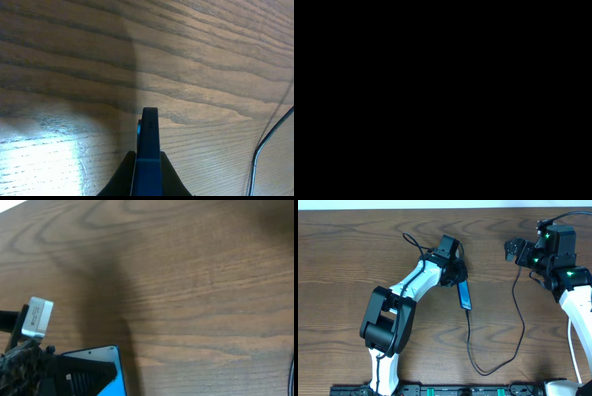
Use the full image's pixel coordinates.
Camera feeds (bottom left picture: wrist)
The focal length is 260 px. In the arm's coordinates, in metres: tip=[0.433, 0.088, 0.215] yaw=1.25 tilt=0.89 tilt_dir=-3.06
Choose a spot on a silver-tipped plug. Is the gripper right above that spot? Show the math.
Silver-tipped plug: at (37, 317)
Where the gripper would land: (249, 358)
Offset right in the image ≈ -0.186 m
Offset up in the image ≈ 0.038 m
Image right, in the arm's axes = (cos(yaw), sin(yaw)) = (cos(1.25), sin(1.25)) = (0.315, 0.949)
Image up, in the arm's axes = (-sin(yaw), cos(yaw)) = (-0.949, 0.315)
Move = offset right × image right + offset up × image up = -0.186 × (0.315, 0.949) + 0.038 × (-0.949, 0.315) = (-0.095, -0.165) m
Target = tip + move = (0.433, 0.088) + (-0.095, -0.165) = (0.338, -0.077) m
Length of the move = √((-0.095)² + (-0.165)²) = 0.190 m
Lined up (within 0.02 m)? 0.190 ≥ 0.02, so no
